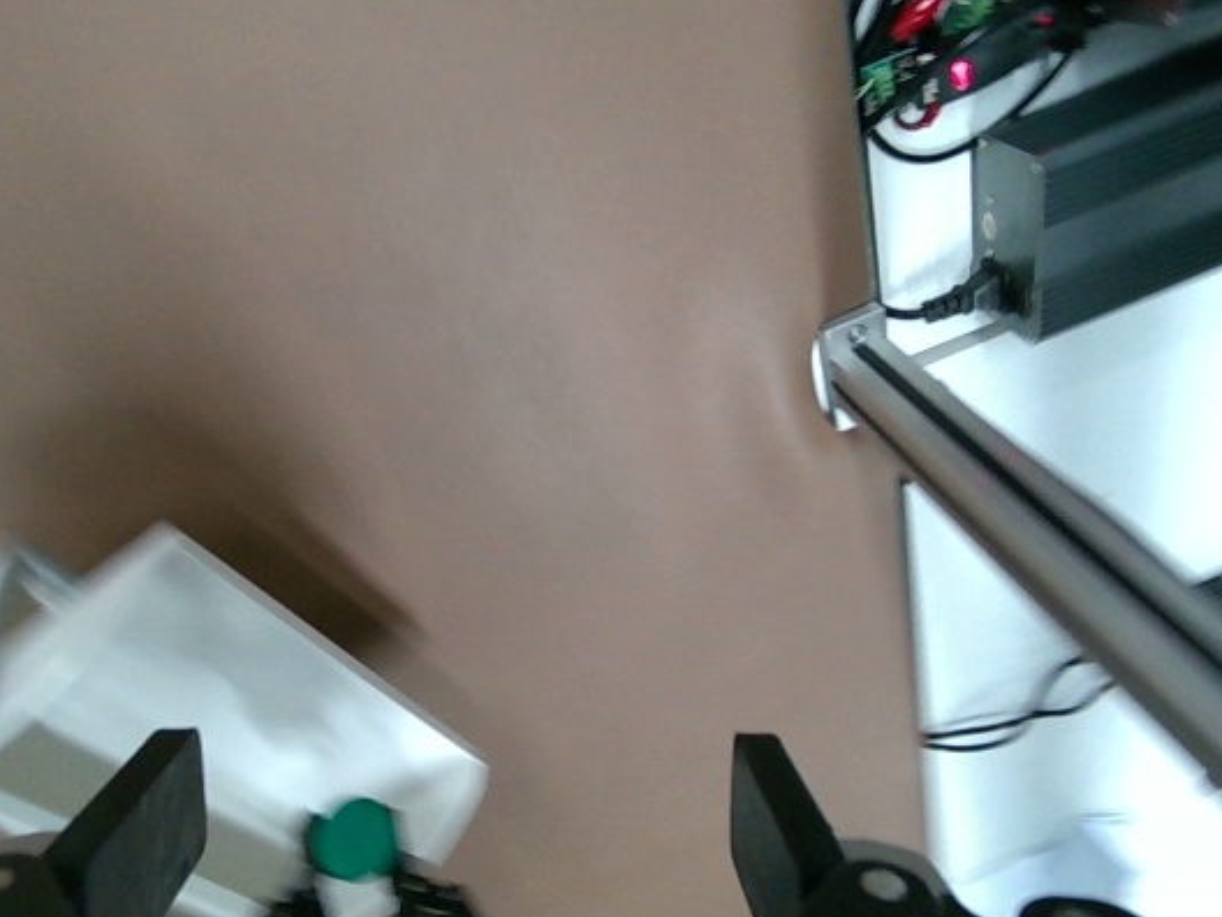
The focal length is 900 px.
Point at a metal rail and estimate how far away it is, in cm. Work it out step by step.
Position in the image: (1026, 549)
Edges: (1023, 589), (1102, 505)
Apparent size = √((1102 − 1023)² + (589 − 505)²) = 115 px
True size ≈ 4.8 cm
Depth = focal length × true size ÷ apparent size = 900 × 4.8 ÷ 115 = 37.6 cm
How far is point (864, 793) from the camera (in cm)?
86.1
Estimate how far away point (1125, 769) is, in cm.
96.4
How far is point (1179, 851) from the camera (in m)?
1.108
